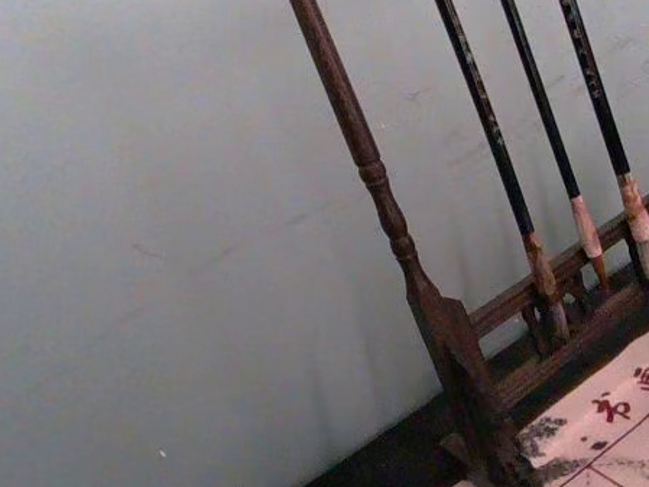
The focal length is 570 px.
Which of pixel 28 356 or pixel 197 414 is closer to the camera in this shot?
pixel 28 356

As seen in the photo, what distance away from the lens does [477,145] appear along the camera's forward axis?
1.358ft

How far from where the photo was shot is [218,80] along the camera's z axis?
0.348 meters

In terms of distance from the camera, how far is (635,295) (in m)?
0.308

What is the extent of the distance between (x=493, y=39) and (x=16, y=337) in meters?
0.369

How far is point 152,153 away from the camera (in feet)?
1.141

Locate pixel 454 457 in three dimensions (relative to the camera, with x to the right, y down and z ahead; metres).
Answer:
(0.071, 0.116, 0.314)

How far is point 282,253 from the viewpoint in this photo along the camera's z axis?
0.385 metres

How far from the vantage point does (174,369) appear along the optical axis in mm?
383

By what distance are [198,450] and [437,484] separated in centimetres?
17.4

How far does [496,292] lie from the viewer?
44.5 cm

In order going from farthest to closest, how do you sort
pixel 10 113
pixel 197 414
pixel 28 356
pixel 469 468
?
pixel 197 414 → pixel 28 356 → pixel 10 113 → pixel 469 468

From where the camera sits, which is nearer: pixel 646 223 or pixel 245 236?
pixel 646 223

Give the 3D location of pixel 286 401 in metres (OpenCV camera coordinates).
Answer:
(-0.026, 0.111, 0.413)

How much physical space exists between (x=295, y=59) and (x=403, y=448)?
0.245 m

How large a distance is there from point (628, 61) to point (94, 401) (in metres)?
0.465

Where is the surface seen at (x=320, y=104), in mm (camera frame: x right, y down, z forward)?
(-3, -92, 371)

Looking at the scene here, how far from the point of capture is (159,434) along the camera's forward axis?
0.391 m

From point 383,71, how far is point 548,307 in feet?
0.623

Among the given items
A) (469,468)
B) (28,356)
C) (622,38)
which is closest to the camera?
(469,468)

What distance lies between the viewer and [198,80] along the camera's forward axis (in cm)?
34.5

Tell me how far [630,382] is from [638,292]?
0.054 m
